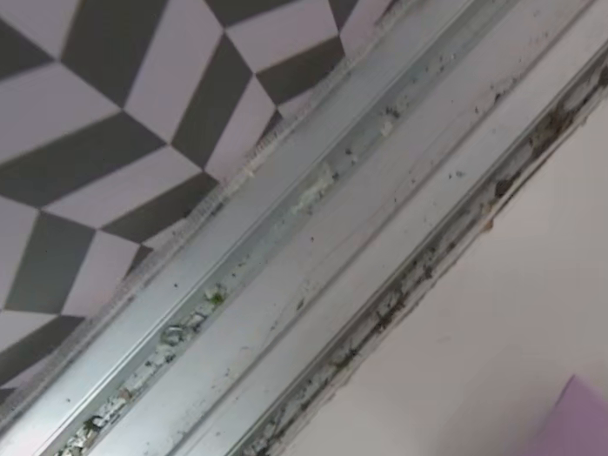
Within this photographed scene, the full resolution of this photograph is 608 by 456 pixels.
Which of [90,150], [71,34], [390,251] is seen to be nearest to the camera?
[71,34]

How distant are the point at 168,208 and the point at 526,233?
0.10 metres

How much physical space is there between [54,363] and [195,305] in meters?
0.04

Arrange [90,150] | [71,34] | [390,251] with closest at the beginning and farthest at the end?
[71,34] < [90,150] < [390,251]

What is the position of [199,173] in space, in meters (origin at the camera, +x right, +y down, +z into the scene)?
(-0.025, -0.012, 0.171)

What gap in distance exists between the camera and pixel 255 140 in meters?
0.18

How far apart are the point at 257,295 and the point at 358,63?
70 millimetres

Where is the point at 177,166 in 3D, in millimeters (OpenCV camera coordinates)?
(-29, -13, 162)

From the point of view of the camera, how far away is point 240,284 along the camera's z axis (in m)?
0.18

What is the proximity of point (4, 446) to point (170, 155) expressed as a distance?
92 mm

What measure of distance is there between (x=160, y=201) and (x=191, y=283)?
2.5 centimetres

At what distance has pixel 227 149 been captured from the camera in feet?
0.56

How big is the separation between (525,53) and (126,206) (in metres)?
0.12

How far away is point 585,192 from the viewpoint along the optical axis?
0.13m

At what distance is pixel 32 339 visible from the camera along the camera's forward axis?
176 mm

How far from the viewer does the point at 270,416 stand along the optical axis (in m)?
0.16

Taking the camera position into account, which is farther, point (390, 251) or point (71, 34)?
point (390, 251)

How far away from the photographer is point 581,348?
0.12 metres

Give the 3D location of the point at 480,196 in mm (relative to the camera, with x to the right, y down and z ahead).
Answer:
(51, -8, 162)

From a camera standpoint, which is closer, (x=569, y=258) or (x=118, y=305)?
(x=569, y=258)

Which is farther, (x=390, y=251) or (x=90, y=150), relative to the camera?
(x=390, y=251)

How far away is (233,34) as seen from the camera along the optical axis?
0.14m

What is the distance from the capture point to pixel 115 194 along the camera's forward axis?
6.15 inches
